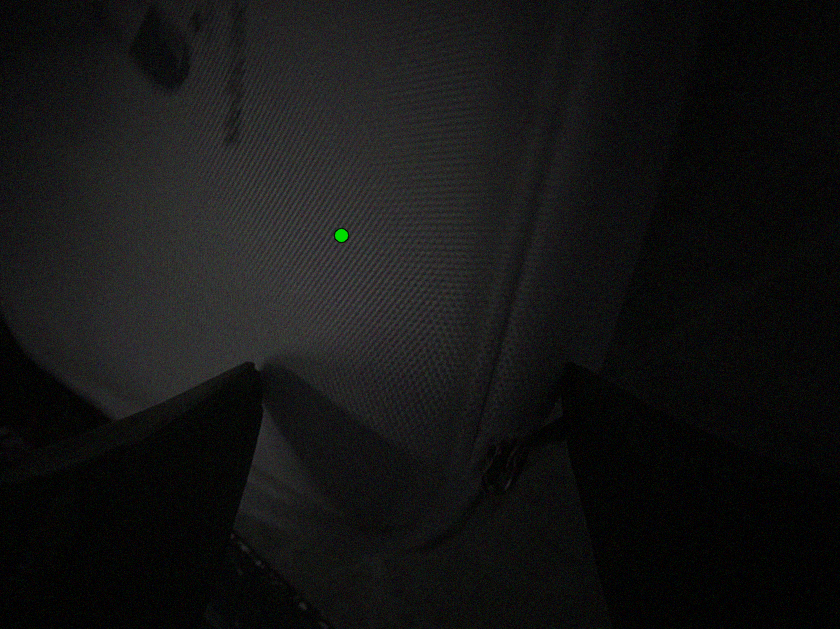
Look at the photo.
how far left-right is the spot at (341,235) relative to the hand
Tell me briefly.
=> Estimate: 17 millimetres to the left.
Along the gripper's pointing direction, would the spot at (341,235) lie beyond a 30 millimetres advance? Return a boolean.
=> False
